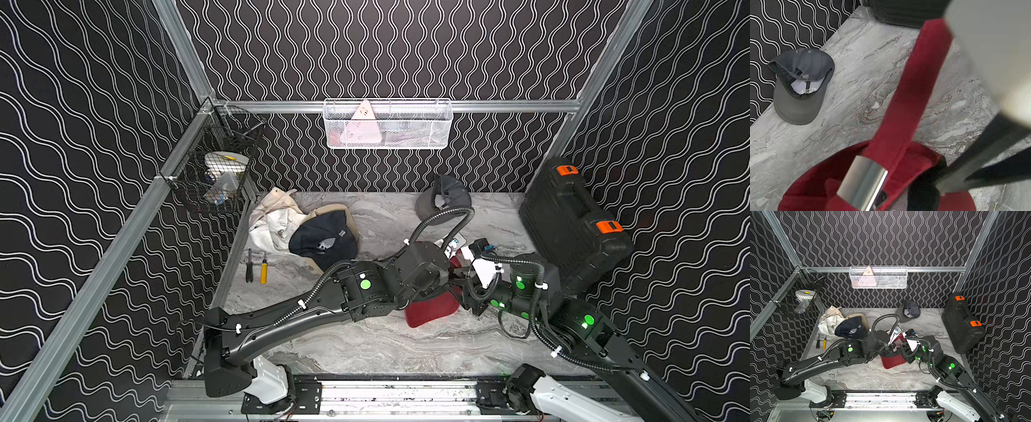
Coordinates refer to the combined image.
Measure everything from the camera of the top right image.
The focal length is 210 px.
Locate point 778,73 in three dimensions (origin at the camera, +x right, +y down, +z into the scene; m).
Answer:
(-0.330, -0.091, 0.557)

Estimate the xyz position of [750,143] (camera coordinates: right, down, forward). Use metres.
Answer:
(-0.403, 0.103, 0.518)

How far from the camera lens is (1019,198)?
385 mm

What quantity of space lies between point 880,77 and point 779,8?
1.109 ft

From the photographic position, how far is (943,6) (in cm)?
54.1

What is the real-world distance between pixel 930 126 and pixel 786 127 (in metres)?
0.373

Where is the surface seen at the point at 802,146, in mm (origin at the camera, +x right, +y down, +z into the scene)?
(-224, 97, 488)

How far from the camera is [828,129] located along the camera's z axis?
50.5 cm

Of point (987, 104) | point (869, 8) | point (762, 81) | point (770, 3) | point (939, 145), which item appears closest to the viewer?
point (939, 145)

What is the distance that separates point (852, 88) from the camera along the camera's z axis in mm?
564

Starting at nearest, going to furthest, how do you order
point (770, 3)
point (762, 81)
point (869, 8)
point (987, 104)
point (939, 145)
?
point (939, 145)
point (987, 104)
point (770, 3)
point (762, 81)
point (869, 8)

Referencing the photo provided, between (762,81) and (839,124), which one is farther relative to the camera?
(762,81)

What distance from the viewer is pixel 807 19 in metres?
0.627

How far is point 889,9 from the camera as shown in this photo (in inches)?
24.29

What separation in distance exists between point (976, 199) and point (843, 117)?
12.47 inches

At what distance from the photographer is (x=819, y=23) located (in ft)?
2.197

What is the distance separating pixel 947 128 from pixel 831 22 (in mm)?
509

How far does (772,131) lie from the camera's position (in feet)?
1.730

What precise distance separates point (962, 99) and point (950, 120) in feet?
0.176

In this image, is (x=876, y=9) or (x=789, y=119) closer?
(x=789, y=119)

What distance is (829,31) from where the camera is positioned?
0.715 metres

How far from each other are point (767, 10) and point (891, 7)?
1.123ft

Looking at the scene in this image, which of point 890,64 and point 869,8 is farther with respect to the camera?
point 869,8
